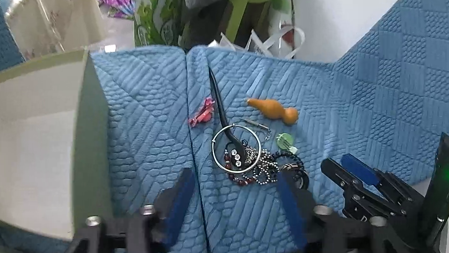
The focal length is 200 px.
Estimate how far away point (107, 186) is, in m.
0.173
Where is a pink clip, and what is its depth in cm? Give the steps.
Position in the image: (202, 116)
Endpoints: (193, 127), (213, 100)
Apparent size = √((213 - 193)² + (127 - 100)²) = 34 px
Physical size ≈ 4.5 cm
Distance from the camera = focal length · physical size / apparent size = 200 · 4.5 / 34 = 26.5 cm
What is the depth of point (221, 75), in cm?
32.3
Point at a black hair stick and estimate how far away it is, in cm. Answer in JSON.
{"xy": [218, 101], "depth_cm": 28.9}
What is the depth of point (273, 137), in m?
0.295
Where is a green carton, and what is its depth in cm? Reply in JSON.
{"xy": [157, 12], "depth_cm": 61.6}
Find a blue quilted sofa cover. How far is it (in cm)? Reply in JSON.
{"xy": [383, 97], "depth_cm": 33.2}
